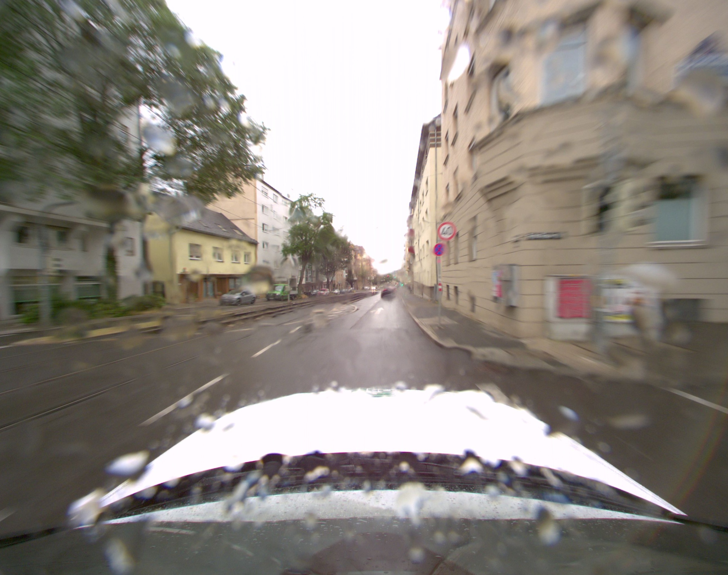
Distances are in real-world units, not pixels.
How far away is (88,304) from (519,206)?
20.1 metres

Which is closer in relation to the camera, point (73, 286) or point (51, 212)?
point (51, 212)

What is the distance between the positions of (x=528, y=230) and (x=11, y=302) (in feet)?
77.6

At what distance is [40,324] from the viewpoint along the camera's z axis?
41.9 ft

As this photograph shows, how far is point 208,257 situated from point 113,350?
25129 mm

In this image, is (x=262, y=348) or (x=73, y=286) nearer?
(x=262, y=348)

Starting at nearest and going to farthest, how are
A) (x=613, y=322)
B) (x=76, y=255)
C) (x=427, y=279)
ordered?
(x=613, y=322), (x=76, y=255), (x=427, y=279)

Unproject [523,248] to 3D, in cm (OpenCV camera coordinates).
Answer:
(372, -88, 655)

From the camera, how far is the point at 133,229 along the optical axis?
20.7m

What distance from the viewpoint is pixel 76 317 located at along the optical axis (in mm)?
13618

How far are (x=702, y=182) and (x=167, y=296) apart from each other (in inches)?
1266

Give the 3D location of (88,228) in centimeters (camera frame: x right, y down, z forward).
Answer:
(-1819, -365, 1769)

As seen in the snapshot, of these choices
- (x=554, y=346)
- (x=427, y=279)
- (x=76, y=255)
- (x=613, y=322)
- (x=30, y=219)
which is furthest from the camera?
(x=427, y=279)

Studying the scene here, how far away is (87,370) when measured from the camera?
516 centimetres

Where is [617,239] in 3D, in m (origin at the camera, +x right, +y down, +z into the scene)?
(5.80, -1.07, 6.36)

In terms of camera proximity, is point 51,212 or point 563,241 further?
point 51,212

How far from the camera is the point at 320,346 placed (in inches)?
274

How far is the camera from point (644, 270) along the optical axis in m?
6.27

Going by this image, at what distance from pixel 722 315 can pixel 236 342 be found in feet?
39.0

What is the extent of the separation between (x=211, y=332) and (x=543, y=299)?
10.1 meters

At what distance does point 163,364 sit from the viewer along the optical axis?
5.50 metres

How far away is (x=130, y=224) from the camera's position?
20.4m

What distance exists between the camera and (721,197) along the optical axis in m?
6.08
